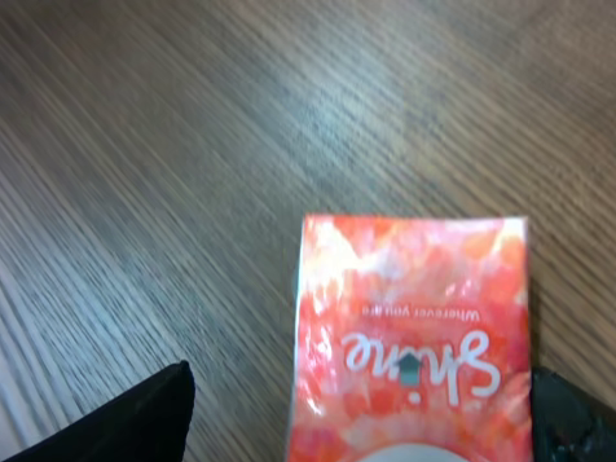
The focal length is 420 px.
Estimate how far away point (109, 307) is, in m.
0.14
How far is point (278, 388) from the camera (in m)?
0.12
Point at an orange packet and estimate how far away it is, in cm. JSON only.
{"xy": [412, 370], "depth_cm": 8.7}
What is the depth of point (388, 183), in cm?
12.9
